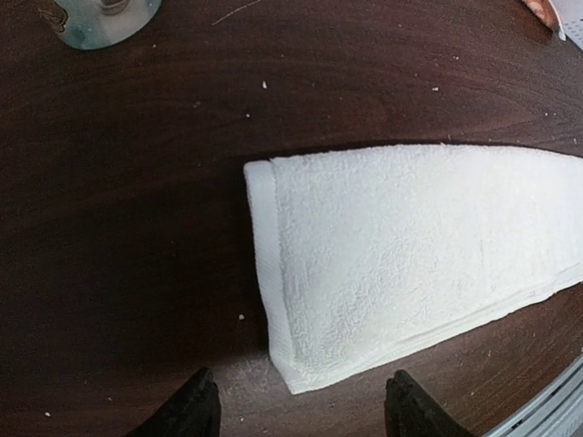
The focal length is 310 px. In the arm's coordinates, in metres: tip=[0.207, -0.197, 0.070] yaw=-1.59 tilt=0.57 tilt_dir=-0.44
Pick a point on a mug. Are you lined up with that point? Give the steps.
Mug: at (87, 25)
Where the gripper would land: (275, 343)
Gap right in the picture: about -0.109 m
Gap up in the picture: about 0.160 m
Picture right, in the arm's axes = (cos(yaw), sin(yaw)) = (cos(-1.59), sin(-1.59)) = (-0.019, -1.000)
Picture up, in the arm's axes = (-sin(yaw), cos(yaw)) = (1.000, -0.019)
Move = gap right * picture right + gap up * picture up = -0.109 * (-0.019, -1.000) + 0.160 * (1.000, -0.019) = (0.162, 0.106) m
New position = tip + move = (0.207, -0.197) + (0.162, 0.106) = (0.369, -0.091) m
Length of the move = sqrt(0.162^2 + 0.106^2) = 0.194 m
Lined up (within 0.02 m)? 0.194 >= 0.02, so no
